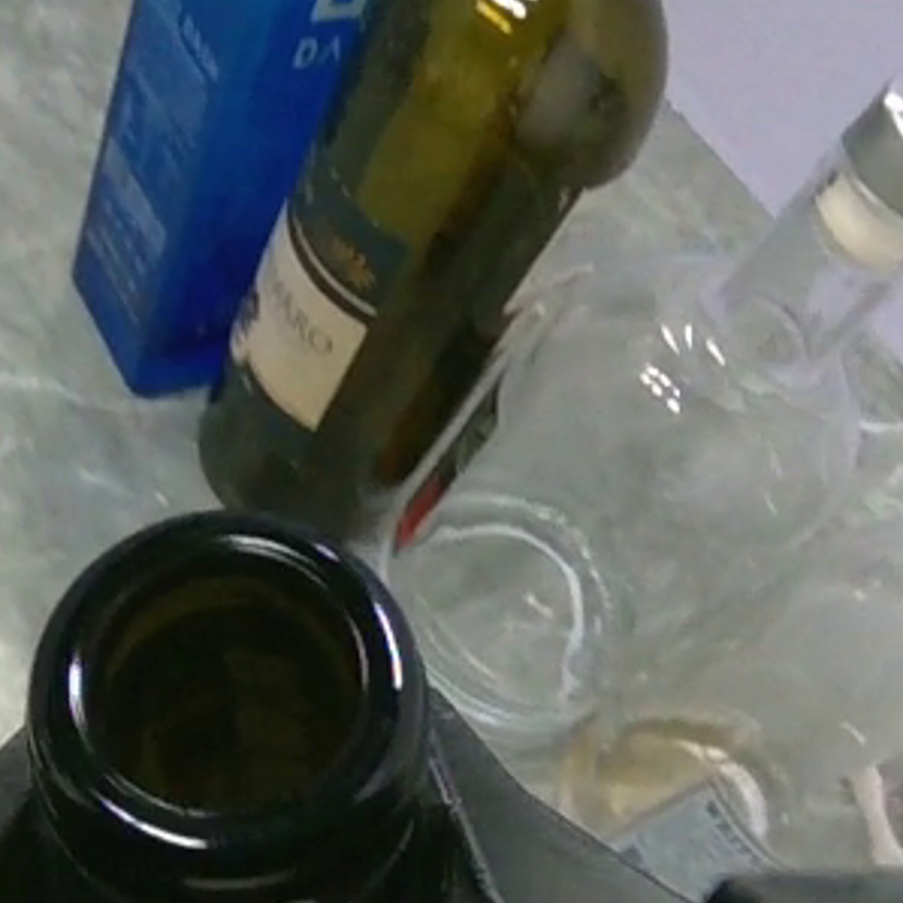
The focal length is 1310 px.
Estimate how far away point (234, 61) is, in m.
0.333
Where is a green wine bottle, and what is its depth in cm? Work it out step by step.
Location: (502, 89)
Edge pixels: (329, 110), (565, 211)
Span in the image = sqrt((565 - 329)^2 + (211 - 110)^2) = 257 px
True span ≈ 6.3 cm
Depth = focal length * true span / span in the image = 1310 * 6.3 / 257 = 32.1 cm
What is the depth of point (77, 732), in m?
0.108
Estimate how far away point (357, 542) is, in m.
0.431
